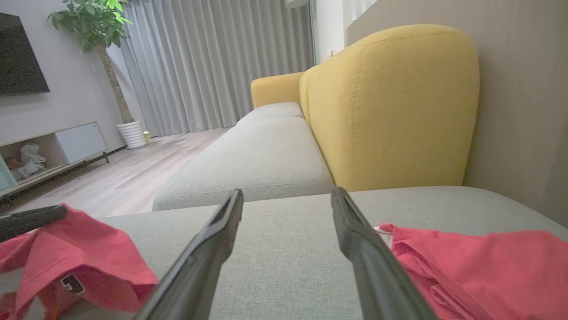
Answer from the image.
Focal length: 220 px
In this picture, how far from the camera is the yellow backrest near (x=390, y=106)? 0.47 m
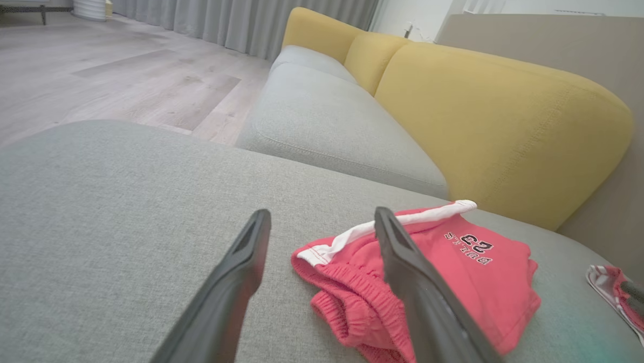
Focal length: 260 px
In this picture, how far from the camera is the wooden floor near (x=83, y=68)? 1.41 m
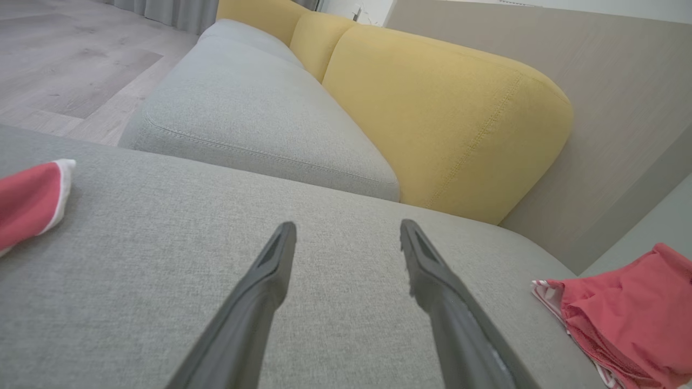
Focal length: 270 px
In this picture, how far from the camera is the garment near (x=627, y=318)? 0.28 m
